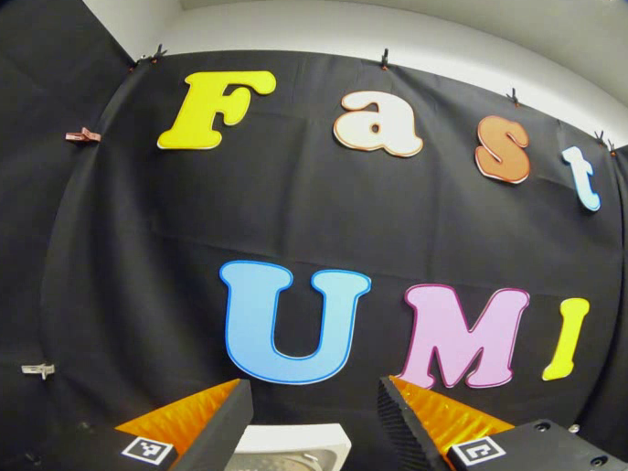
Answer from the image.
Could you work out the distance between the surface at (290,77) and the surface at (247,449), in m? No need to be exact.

~0.94 m

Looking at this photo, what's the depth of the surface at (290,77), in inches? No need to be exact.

~30 in

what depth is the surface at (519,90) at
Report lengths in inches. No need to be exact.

~32 in

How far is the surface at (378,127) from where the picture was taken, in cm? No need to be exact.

~71 cm

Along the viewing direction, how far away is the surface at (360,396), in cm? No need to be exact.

~55 cm

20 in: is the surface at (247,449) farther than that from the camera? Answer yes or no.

no

